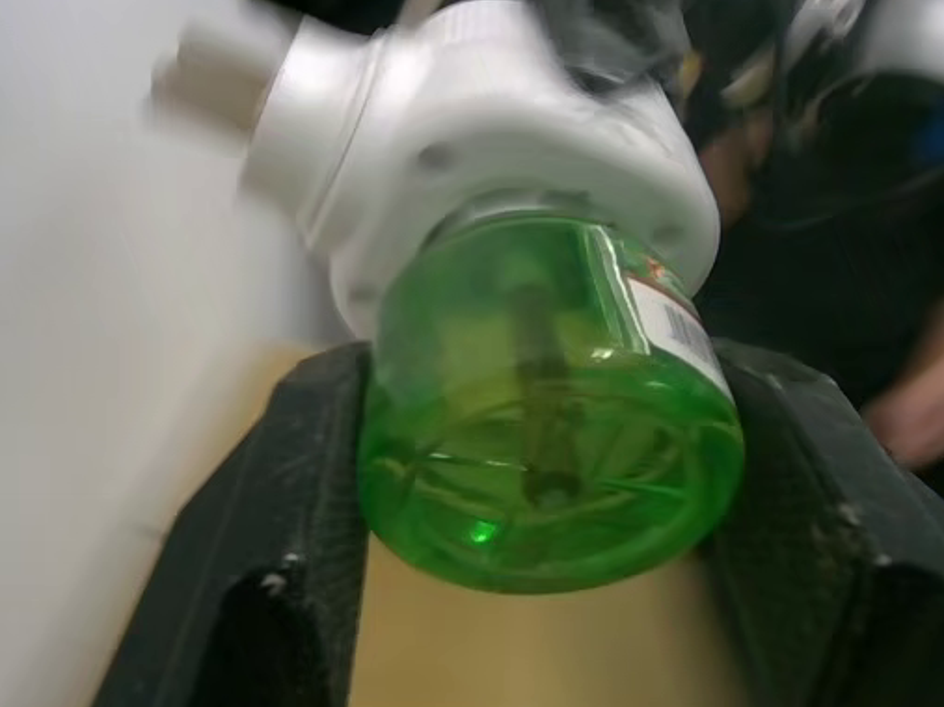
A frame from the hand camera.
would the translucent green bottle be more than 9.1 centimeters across Nope.
